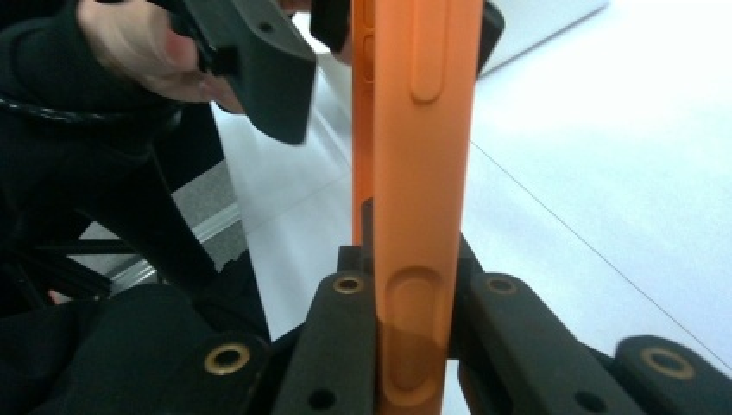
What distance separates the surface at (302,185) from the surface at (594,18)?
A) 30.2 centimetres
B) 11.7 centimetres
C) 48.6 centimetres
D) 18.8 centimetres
A) 30.2 centimetres
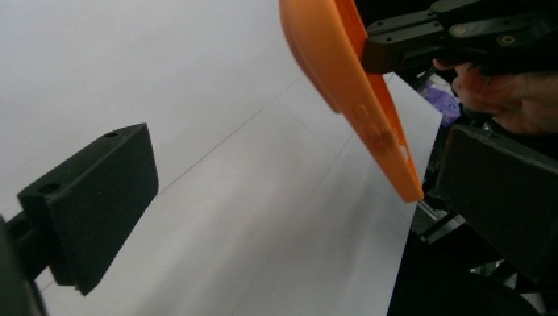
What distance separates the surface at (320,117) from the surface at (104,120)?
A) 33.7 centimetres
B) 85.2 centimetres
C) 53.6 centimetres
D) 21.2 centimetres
D) 21.2 centimetres
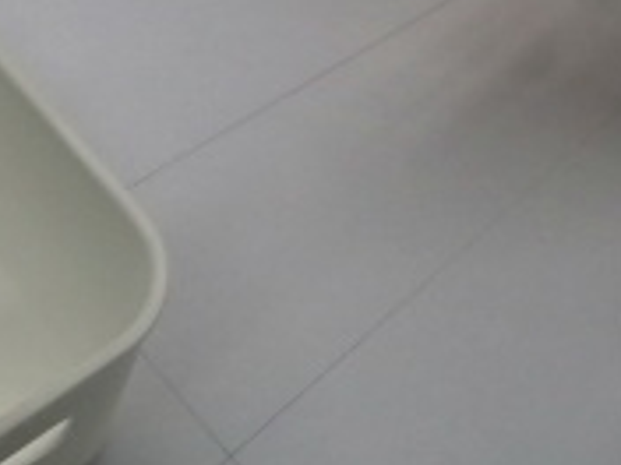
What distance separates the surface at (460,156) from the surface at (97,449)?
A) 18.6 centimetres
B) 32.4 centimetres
A) 18.6 centimetres
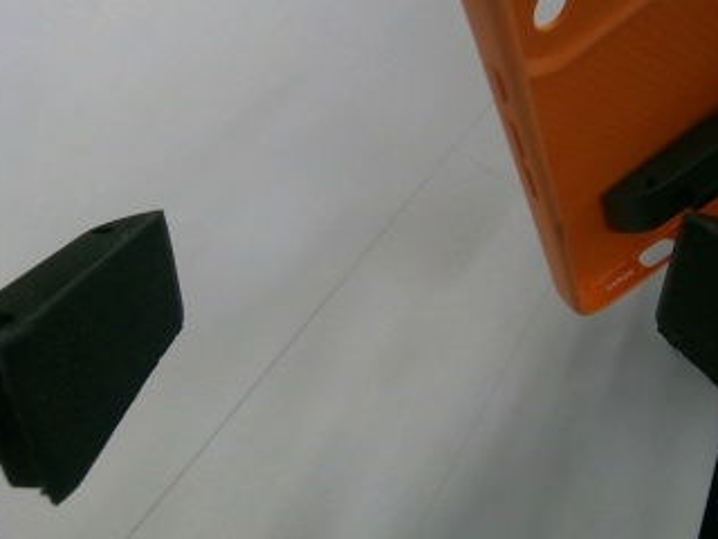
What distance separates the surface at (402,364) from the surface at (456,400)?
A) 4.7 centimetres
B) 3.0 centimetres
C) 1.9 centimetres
B) 3.0 centimetres
